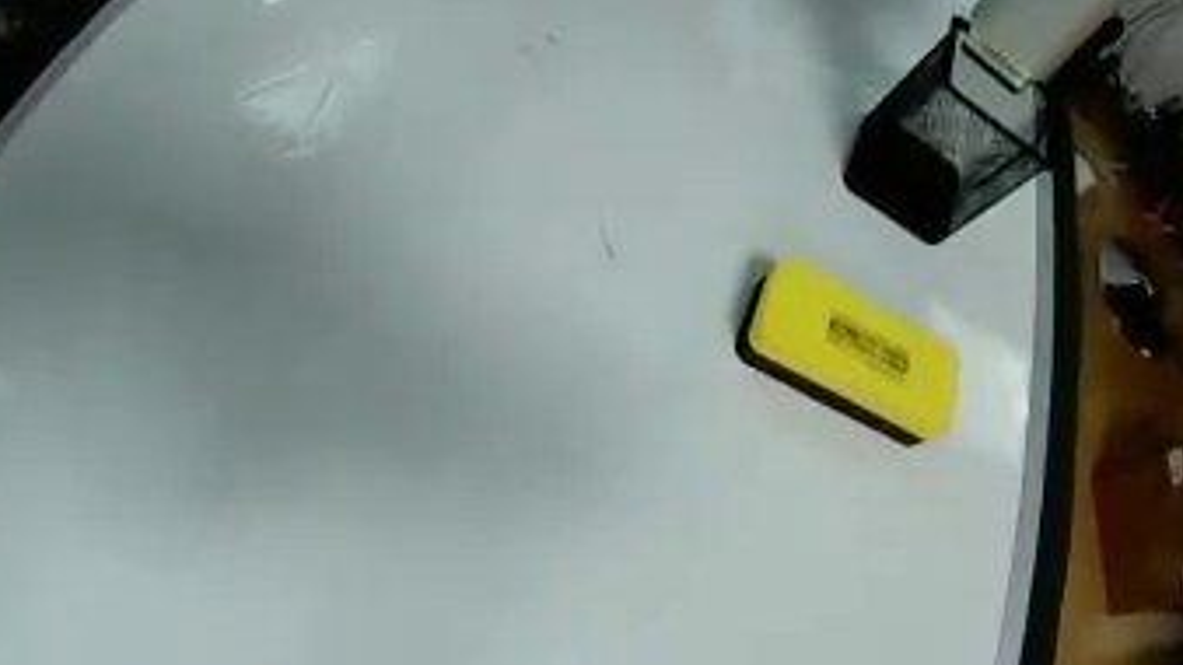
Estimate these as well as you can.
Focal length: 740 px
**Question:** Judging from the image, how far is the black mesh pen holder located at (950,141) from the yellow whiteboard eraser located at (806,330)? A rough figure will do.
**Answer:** 13 cm or so.

